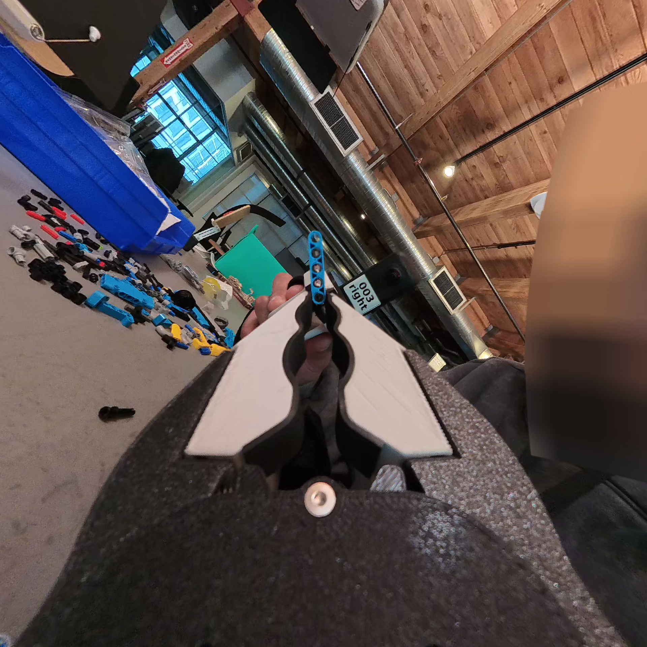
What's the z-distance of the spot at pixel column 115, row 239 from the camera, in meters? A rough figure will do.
0.42
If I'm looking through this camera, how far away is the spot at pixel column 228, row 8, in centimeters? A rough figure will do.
336
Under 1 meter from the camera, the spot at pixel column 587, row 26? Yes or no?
no
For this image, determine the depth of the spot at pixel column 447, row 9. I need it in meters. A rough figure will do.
2.25
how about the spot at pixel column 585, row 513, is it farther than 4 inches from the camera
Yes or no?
yes
